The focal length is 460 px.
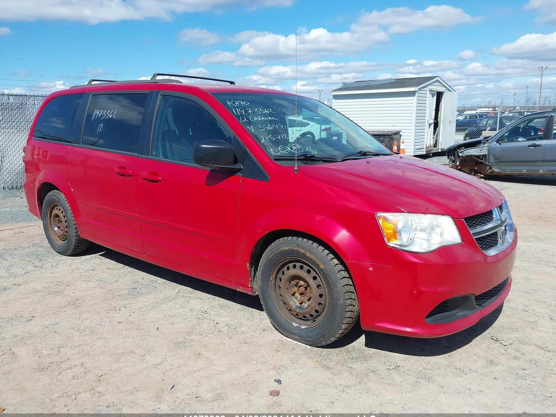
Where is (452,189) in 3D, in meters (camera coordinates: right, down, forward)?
(1.27, -0.14, 3.30)

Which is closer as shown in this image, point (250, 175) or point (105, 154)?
point (250, 175)

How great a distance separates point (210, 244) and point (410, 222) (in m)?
1.66

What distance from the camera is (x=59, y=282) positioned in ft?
15.5

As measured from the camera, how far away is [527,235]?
20.9 feet

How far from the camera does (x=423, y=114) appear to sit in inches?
701

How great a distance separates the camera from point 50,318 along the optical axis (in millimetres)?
3899

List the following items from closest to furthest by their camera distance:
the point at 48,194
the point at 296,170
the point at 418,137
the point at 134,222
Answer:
the point at 296,170, the point at 134,222, the point at 48,194, the point at 418,137

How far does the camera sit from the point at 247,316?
393cm

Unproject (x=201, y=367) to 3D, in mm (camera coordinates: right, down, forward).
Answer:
(-522, 1092, 3125)

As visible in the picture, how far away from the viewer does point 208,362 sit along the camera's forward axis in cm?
320

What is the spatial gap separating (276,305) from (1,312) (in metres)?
2.48

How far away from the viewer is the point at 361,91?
18436 millimetres

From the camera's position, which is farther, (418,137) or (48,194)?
(418,137)

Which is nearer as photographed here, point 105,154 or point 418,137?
point 105,154

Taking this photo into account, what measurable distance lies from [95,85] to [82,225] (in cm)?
154

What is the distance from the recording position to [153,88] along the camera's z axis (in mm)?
4265

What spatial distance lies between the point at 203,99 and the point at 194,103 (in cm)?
12

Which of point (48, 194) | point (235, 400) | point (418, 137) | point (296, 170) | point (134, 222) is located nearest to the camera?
point (235, 400)

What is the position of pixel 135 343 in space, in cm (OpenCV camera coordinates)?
(-108, 102, 347)

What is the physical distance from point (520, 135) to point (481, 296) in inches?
371

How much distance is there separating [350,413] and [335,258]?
97 centimetres

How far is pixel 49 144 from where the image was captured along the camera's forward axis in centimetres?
530
